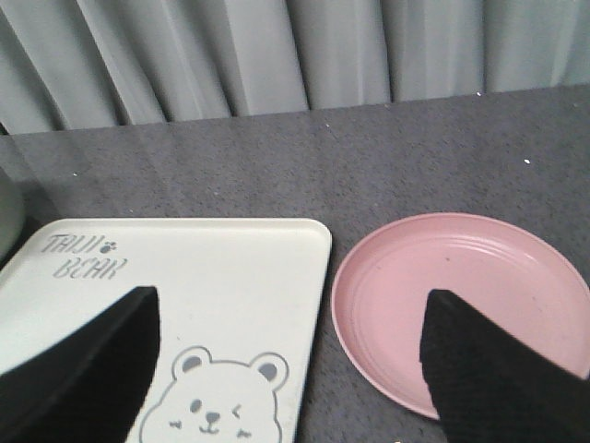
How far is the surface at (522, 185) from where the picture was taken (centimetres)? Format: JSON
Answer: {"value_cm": 50.1}
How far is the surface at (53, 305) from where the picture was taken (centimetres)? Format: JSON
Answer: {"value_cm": 48.8}
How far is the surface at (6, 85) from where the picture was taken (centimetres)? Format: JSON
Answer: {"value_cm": 79.2}
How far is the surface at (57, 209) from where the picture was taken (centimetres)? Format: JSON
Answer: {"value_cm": 63.8}
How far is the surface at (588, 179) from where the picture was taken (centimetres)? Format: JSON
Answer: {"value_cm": 48.8}
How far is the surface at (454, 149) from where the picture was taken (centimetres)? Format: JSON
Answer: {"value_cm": 57.3}
